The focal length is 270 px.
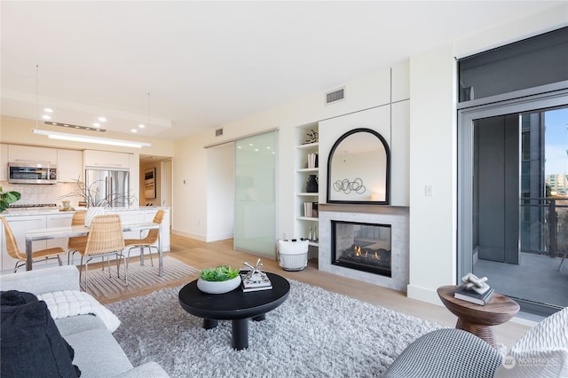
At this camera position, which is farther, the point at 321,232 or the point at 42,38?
the point at 321,232

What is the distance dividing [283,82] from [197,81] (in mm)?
1206

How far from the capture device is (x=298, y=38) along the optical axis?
2.78 metres

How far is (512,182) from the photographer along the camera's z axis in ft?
8.91

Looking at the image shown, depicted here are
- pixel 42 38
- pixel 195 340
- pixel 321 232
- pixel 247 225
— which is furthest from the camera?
pixel 247 225

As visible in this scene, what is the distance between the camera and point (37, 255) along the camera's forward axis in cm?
331

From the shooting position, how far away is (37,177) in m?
5.62

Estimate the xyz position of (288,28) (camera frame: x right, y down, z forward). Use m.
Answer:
(0.05, -1.54, 2.62)

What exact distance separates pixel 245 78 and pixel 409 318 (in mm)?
3411

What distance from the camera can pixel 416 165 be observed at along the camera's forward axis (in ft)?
9.99

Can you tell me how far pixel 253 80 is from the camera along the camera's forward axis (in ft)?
12.5

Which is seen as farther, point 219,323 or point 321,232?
point 321,232

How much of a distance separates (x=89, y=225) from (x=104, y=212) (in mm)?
451

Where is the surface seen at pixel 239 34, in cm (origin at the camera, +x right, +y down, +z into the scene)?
(-44, -153, 269)

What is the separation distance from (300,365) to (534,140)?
2.89m

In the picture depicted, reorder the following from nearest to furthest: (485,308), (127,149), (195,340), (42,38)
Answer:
(485,308)
(195,340)
(42,38)
(127,149)

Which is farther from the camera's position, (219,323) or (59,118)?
(59,118)

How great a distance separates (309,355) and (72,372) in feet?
4.90

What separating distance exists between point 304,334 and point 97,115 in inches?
191

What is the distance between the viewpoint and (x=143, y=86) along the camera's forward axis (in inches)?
155

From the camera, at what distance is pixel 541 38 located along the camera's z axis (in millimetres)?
2473

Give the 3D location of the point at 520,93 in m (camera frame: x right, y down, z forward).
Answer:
(2.17, -0.88, 2.51)

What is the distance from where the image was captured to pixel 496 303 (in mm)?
1772
